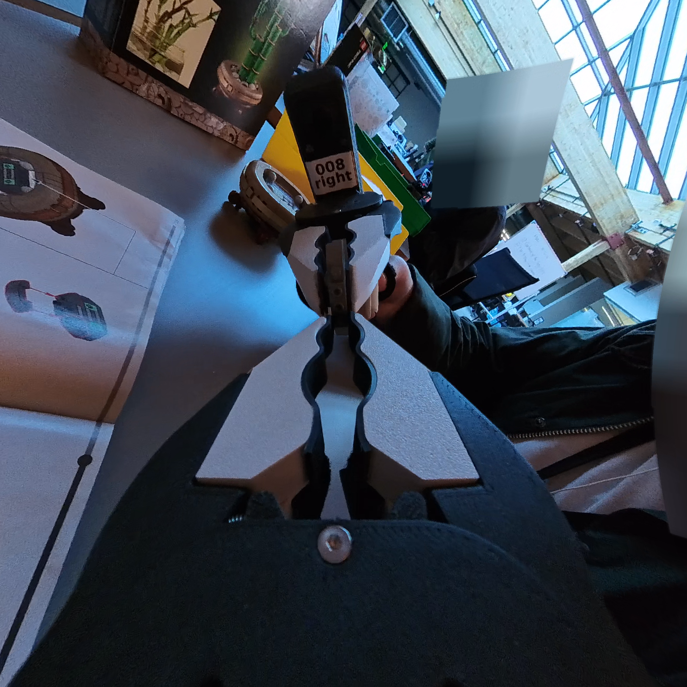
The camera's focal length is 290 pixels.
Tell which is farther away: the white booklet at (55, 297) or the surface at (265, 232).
The surface at (265, 232)

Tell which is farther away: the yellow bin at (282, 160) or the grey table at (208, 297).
The yellow bin

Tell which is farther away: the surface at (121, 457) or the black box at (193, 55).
The black box at (193, 55)

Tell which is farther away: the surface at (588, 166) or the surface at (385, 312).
The surface at (588, 166)

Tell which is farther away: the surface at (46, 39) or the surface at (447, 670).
The surface at (46, 39)

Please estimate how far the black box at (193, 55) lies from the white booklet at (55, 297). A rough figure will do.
~34 cm

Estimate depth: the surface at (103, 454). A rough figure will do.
~13 cm

